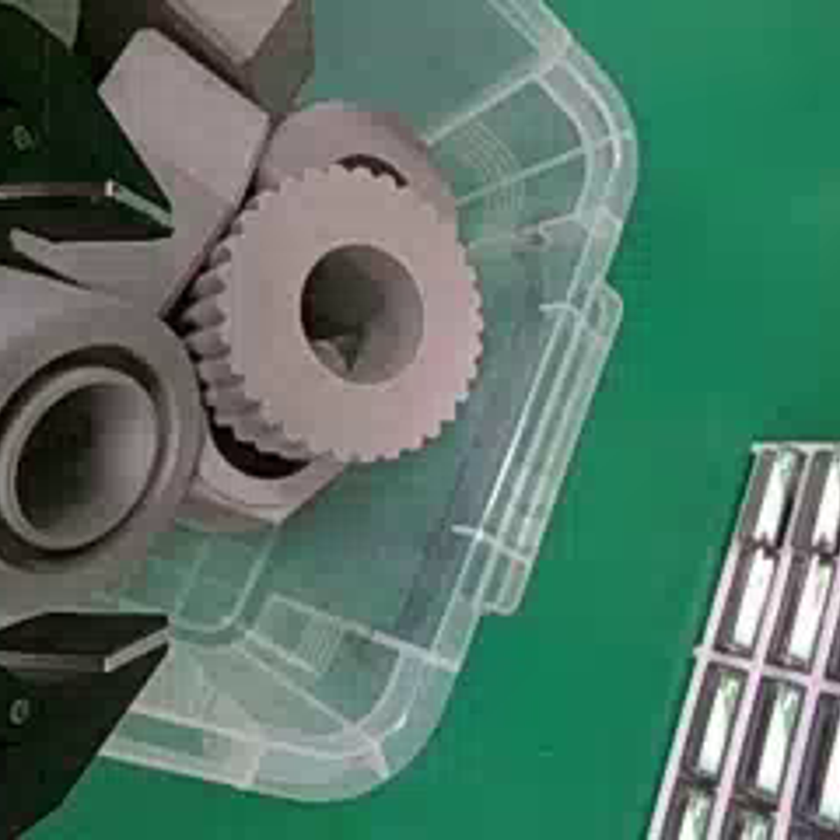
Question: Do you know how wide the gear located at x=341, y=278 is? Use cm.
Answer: 11.1 centimetres

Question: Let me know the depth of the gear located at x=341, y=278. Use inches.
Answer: 11.8 inches

